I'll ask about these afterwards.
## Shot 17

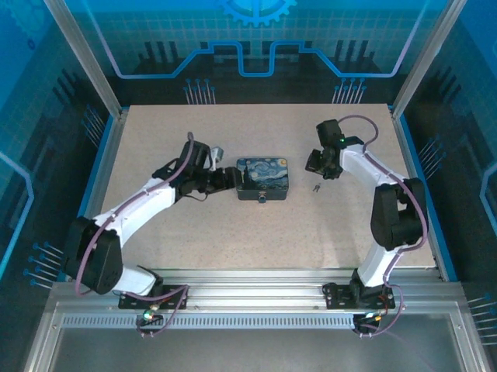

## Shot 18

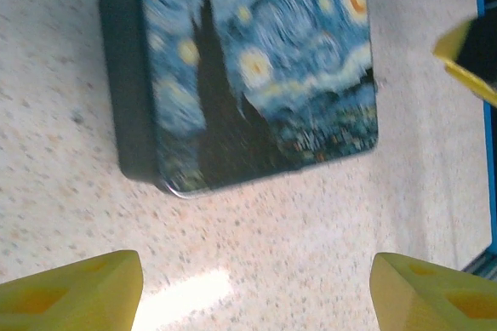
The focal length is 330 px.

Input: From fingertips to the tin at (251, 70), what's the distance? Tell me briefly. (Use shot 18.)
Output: 4.5 inches from the fingertips.
